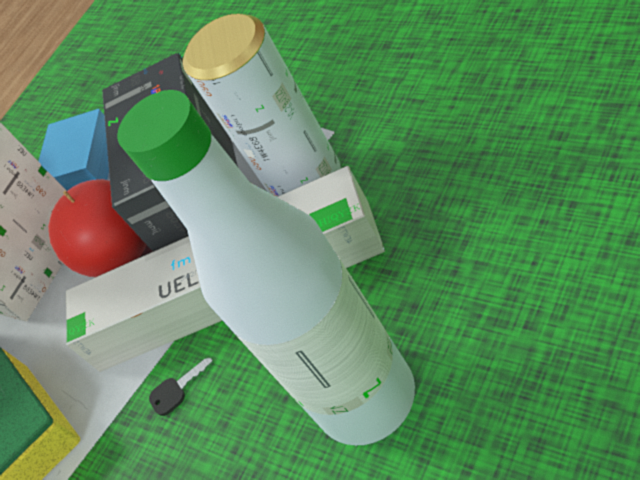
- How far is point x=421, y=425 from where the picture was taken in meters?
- 0.457 meters
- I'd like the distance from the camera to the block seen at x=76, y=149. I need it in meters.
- 0.675 meters
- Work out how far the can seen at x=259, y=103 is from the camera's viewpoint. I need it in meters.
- 0.502 meters
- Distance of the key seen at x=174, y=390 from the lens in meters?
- 0.530 meters
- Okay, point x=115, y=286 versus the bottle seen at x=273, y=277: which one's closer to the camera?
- The bottle seen at x=273, y=277
